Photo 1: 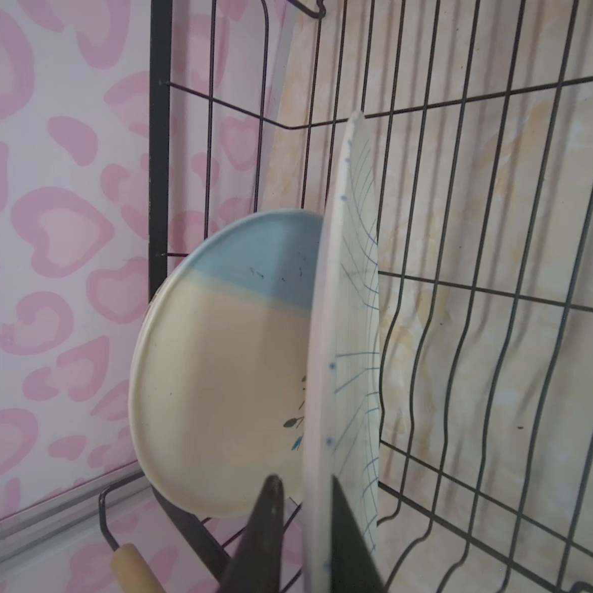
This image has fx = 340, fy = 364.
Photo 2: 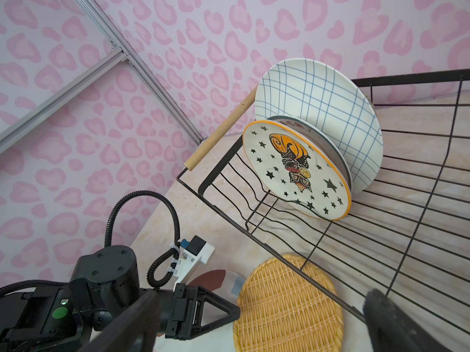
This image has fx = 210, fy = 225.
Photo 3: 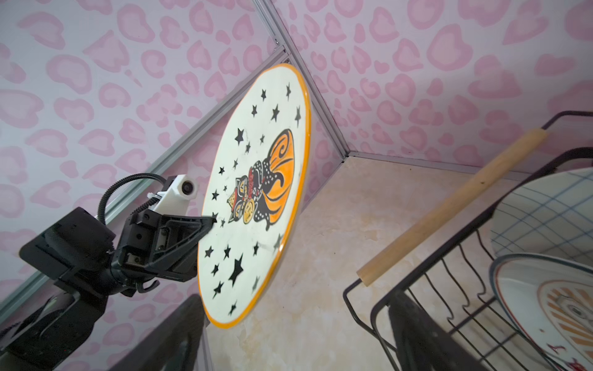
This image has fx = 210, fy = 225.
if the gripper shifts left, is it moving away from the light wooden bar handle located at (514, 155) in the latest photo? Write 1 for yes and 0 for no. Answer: 1
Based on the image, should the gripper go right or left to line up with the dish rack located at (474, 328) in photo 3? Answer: Right.
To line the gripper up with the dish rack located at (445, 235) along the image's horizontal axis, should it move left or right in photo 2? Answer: Right.
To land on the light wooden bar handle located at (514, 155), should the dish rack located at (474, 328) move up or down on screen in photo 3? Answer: Up.
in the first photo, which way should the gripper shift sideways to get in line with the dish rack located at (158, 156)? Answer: Left.
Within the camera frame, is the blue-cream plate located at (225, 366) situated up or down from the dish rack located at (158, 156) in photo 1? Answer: Down.
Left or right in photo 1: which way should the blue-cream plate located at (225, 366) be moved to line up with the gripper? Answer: Right.
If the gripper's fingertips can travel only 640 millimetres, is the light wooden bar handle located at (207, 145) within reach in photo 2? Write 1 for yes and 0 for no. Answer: 1
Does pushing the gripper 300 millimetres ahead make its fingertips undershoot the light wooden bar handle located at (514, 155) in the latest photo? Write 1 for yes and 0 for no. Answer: 0
